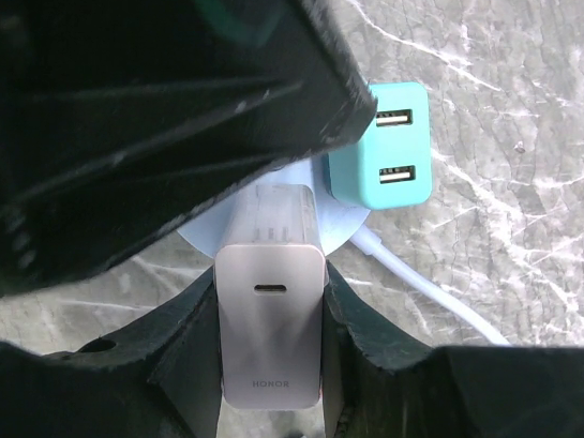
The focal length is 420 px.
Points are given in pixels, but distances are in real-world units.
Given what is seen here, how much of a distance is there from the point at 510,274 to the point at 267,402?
0.584 ft

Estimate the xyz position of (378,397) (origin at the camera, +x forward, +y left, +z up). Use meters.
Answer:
(0.048, -0.010, -0.020)

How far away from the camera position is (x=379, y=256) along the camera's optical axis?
220 millimetres

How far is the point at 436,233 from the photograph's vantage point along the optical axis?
0.744ft

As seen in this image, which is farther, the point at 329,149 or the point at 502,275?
the point at 502,275

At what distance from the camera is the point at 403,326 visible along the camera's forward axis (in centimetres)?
23.1

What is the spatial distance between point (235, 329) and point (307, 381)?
27mm

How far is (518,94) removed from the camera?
225mm

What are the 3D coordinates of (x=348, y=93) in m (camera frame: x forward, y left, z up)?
(0.084, -0.011, 0.025)

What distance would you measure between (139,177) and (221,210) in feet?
0.337

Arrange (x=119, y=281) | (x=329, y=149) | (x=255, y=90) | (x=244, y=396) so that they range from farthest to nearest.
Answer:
(x=119, y=281)
(x=244, y=396)
(x=329, y=149)
(x=255, y=90)

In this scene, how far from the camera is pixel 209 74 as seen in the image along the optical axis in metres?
0.061

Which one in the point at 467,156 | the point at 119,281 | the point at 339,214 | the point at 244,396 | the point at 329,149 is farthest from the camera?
the point at 467,156

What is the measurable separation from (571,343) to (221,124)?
27.9 cm

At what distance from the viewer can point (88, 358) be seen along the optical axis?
6.3 cm

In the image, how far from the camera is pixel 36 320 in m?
0.190

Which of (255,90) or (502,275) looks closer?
(255,90)

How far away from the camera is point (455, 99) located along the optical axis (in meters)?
0.217

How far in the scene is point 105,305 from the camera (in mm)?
196

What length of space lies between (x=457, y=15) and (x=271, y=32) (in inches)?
7.45

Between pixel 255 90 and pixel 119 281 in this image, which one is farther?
pixel 119 281

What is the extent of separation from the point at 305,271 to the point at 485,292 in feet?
0.559

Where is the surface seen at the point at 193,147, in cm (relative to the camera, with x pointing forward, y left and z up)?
(6.8, 1.6, 1.2)
